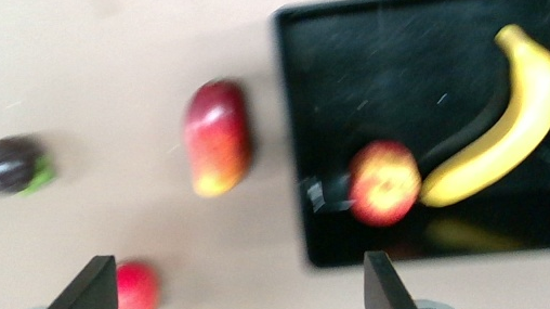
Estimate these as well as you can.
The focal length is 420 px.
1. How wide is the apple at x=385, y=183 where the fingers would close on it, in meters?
About 0.070m.
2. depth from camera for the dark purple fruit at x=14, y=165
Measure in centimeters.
I'd estimate 43.7cm.
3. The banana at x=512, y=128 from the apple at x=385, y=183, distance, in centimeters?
I get 13.4cm.
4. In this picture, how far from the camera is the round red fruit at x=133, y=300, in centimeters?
Maybe 46.1cm.
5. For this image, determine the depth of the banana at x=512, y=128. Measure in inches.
That's 15.8in.
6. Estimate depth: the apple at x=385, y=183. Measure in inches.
About 15.9in from the camera.
